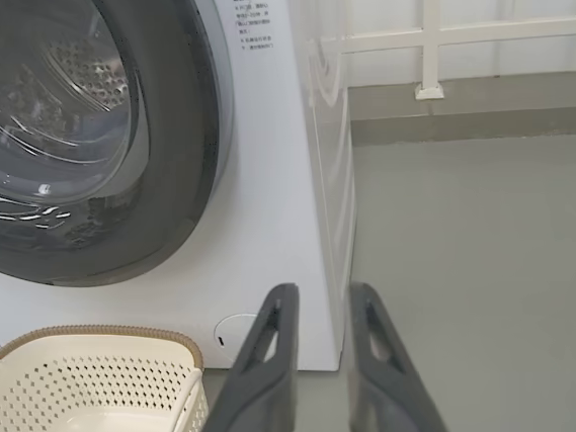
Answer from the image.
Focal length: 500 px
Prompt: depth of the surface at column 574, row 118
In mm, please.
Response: Maybe 1145 mm.

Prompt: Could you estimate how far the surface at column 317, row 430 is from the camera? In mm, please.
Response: 588 mm.

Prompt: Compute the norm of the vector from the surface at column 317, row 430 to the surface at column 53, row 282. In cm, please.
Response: Straight line: 34.8 cm.

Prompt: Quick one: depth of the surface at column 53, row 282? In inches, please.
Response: 22.2 in.

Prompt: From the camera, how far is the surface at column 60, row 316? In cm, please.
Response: Maybe 65.8 cm.

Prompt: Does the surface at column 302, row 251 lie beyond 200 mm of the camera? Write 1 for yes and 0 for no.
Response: 1

